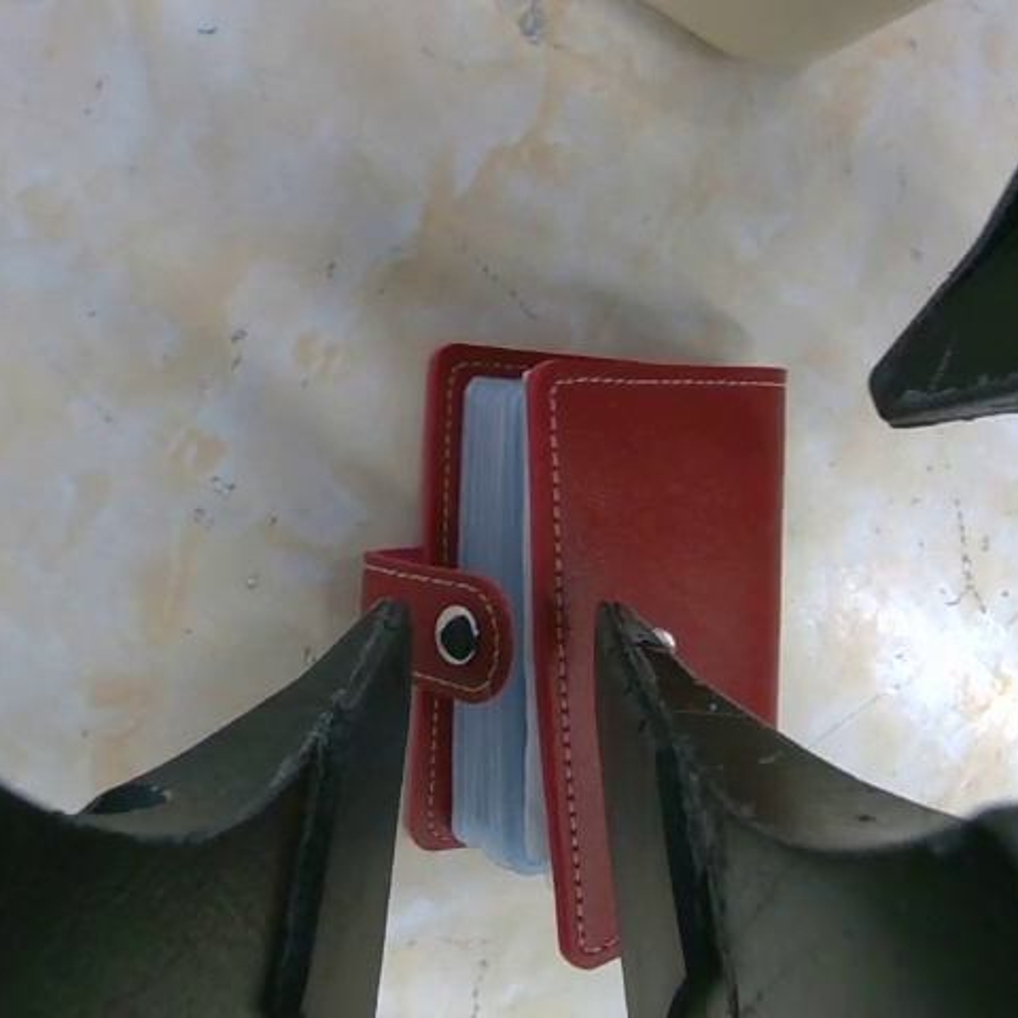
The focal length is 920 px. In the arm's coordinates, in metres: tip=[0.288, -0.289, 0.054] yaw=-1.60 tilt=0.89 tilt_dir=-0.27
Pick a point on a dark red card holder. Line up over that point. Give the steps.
Dark red card holder: pixel (658, 531)
Where the gripper would land: (495, 625)
Offset right in the picture ~ 0.033 m
Offset up in the picture ~ 0.015 m
Picture right, in the arm's axes = (cos(yaw), sin(yaw)) = (cos(-1.60), sin(-1.60)) = (-0.029, -1.000)
Picture up, in the arm's axes = (-sin(yaw), cos(yaw)) = (1.000, -0.029)
Move = offset right * picture right + offset up * picture up = 0.033 * (-0.029, -1.000) + 0.015 * (1.000, -0.029) = (0.014, -0.033) m
Target = tip + move = (0.288, -0.289) + (0.014, -0.033) = (0.302, -0.322) m
Distance to move = sqrt(0.014**2 + (-0.033)**2) = 0.036 m
Lined up before moving (within 0.02 m)? 0.036 >= 0.02, so no
